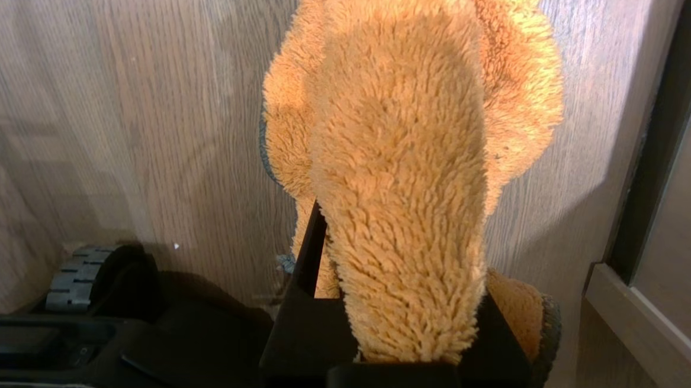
Could you tell me how far apart the pale sill seen at 643,322 and pixel 209,252 really are? Use inches.
21.8in
Where along the depth axis is pixel 219,226, counting from the camera? Use inches.
20.5in
If I'm looking through this camera, how far away is the pale sill seen at 643,322? Use inches.
17.3in
For pixel 671,271 and pixel 209,252, which is farther from the camera?
Pixel 209,252
As seen in the photo, which lies farther from the camera: pixel 238,179 or pixel 574,375?
Pixel 574,375
Report the point-to-point distance between pixel 238,179 and pixel 40,167. Use inches.
10.5in
